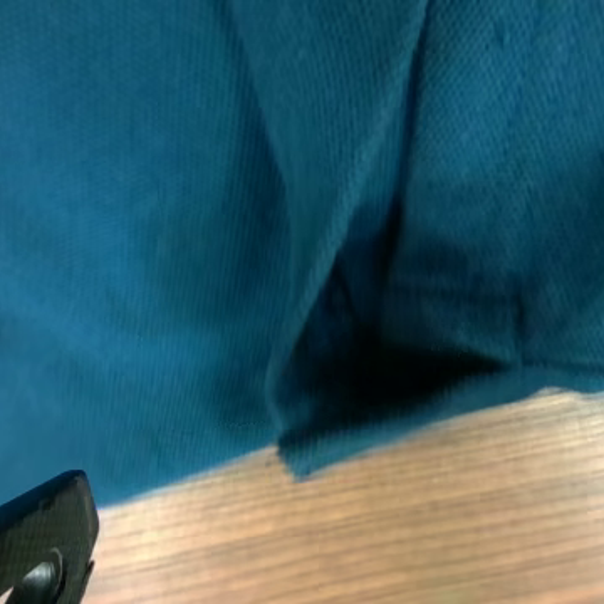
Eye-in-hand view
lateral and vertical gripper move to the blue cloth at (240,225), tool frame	1.0 inches to the left, 1.6 inches up
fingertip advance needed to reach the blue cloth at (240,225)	1.3 inches
